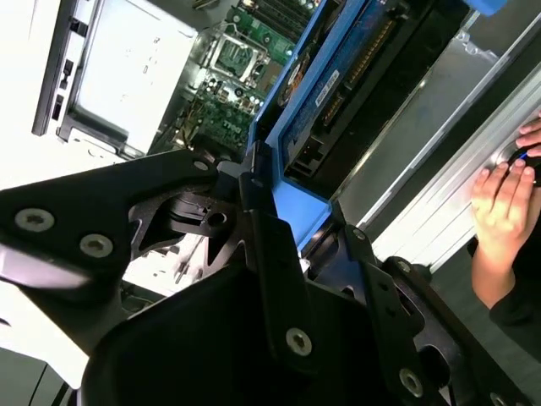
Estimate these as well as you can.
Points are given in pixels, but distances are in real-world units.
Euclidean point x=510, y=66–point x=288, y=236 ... 29.8 centimeters
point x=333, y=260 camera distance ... 12.2 centimeters
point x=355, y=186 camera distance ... 45.0 centimeters
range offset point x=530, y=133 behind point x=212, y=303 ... 40.0 centimeters
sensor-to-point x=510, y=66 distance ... 27.8 centimeters
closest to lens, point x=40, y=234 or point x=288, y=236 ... point x=40, y=234
